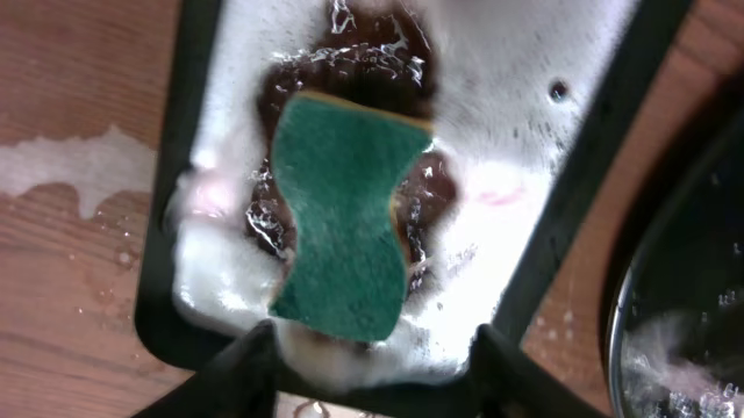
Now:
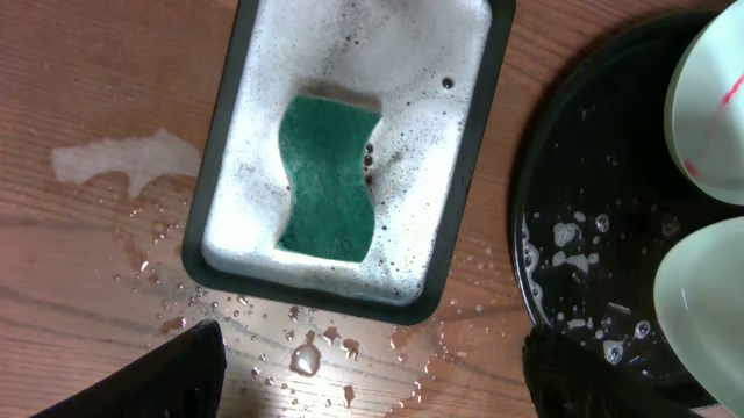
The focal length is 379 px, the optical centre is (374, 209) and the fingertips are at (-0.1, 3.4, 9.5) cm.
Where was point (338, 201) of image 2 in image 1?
[355, 263]
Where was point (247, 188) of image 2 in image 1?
[229, 223]
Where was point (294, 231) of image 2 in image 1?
[295, 293]
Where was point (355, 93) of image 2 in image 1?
[394, 92]
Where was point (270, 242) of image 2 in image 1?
[263, 296]
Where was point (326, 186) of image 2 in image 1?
[338, 243]
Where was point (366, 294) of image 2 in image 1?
[388, 373]
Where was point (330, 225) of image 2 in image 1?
[342, 297]
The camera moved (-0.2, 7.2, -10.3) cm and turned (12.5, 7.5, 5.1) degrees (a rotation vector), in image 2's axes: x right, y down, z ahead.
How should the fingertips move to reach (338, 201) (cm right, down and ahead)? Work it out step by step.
Same point in image 1: (355, 263)
Lens distortion: small
Corrected for the turn = (355, 263) rotated by (-12.5, -7.5, -5.1) degrees = (311, 357)
Disparity in y = 357 - 201 = 156 px
Pixels from centre = 357 - 209 = 148 px
Depth = (focal length × move down - pixels from centre × move ahead) / disparity = (379 × 7.2 - 148 × (-10.3)) / 156 = (2728.8 - (-1524.4)) / 156 = 4253.2 / 156 = 27.3 cm
Right of the camera = (x - centre x) × depth / focal length = (338 - 374) × 27.3 / 379 = -2.6 cm
Down from the camera = (y - centre y) × depth / focal length = (201 - 209) × 27.3 / 379 = -0.6 cm
From the fingertips = (right, down, depth) - fingertips = (-2.6, -0.6, 27.3) - (-0.1, 3.4, 9.5) = (-2.5, -4.0, 17.8) cm
Between the fingers? no
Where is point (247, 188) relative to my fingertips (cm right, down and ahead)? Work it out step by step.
Same point in image 1: (229, 223)
Lens distortion: small
Corrected for the turn = (229, 223) rotated by (-12.5, -7.5, -5.1) degrees = (168, 328)
Disparity in y = 328 - 188 = 140 px
Pixels from centre = 328 - 209 = 119 px
Depth = (focal length × move down - pixels from centre × move ahead) / disparity = (379 × 7.2 - 119 × (-10.3)) / 140 = (2728.8 - (-1225.7)) / 140 = 3954.5 / 140 = 28.2 cm
Right of the camera = (x - centre x) × depth / focal length = (247 - 374) × 28.2 / 379 = -9.4 cm
Down from the camera = (y - centre y) × depth / focal length = (188 - 209) × 28.2 / 379 = -1.6 cm
From the fingertips = (right, down, depth) - fingertips = (-9.4, -1.6, 28.2) - (-0.1, 3.4, 9.5) = (-9.3, -5.0, 18.7) cm
Between the fingers? no
